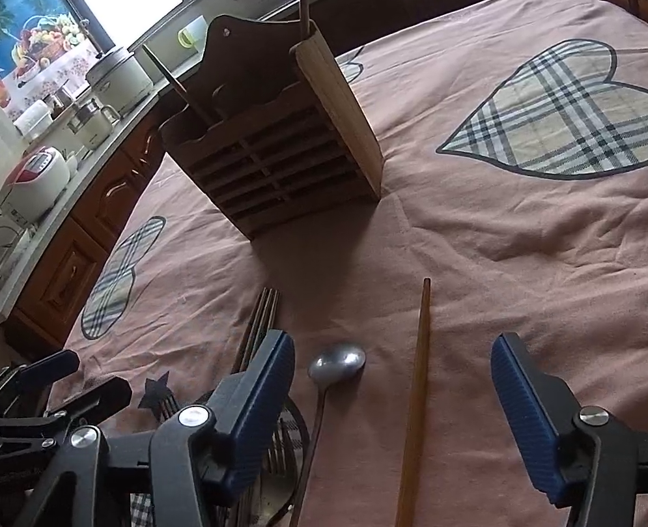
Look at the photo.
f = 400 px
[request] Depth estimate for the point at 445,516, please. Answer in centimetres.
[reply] 15.1 cm.
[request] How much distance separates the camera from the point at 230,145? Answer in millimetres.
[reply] 304 mm.
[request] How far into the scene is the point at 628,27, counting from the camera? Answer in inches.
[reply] 10.6 in.
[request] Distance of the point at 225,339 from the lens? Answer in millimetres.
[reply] 313 mm.
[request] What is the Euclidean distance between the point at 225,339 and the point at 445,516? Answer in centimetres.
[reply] 21.5 cm.
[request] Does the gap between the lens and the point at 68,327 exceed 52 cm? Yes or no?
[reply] Yes.
